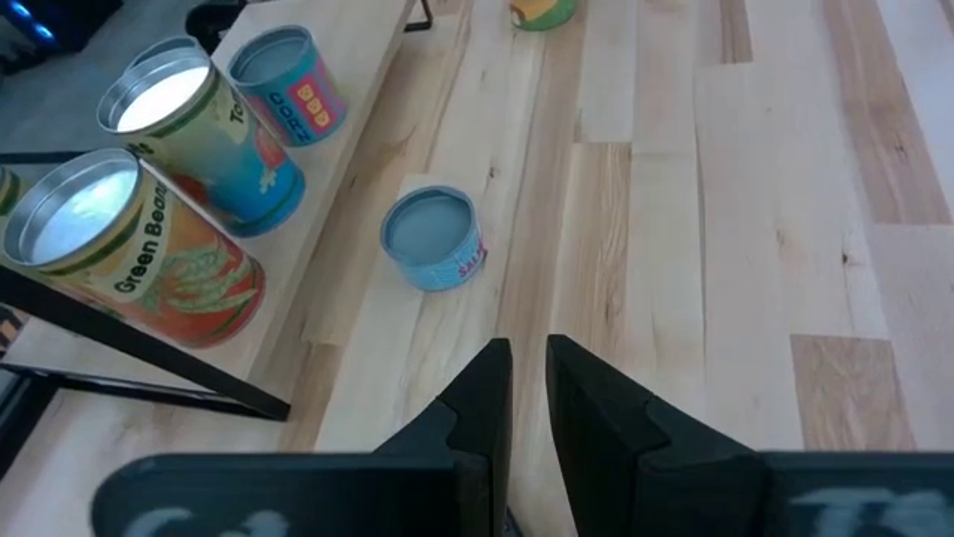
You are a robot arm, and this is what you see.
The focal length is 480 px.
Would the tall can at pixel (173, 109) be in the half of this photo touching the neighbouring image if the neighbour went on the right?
no

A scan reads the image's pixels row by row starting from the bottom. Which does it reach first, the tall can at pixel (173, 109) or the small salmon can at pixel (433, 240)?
the small salmon can

